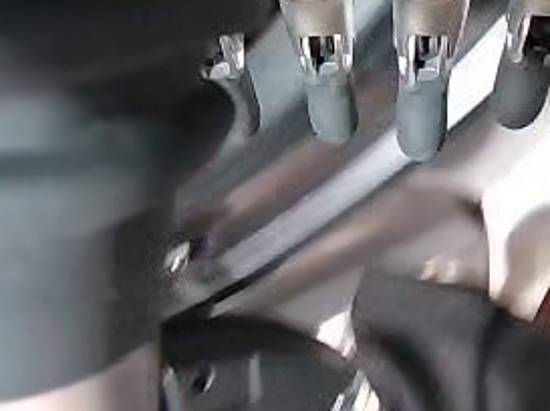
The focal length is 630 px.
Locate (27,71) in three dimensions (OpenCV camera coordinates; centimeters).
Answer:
(-2.0, -1.1, 5.8)

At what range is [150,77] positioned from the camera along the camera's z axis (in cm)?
6.8

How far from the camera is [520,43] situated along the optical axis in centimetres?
14.8

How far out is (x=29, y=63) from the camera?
5.8cm

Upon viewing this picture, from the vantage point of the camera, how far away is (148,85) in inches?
2.67

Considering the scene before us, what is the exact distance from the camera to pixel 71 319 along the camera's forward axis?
78 mm

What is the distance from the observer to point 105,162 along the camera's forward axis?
6.7 cm

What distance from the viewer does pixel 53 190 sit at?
0.066 m

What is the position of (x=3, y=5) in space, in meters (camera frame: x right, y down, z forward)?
(-0.021, -0.015, 0.055)

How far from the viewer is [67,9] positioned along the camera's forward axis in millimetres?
57

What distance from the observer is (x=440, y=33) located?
156 millimetres

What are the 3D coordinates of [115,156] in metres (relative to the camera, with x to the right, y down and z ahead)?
(-0.016, -0.005, 0.067)
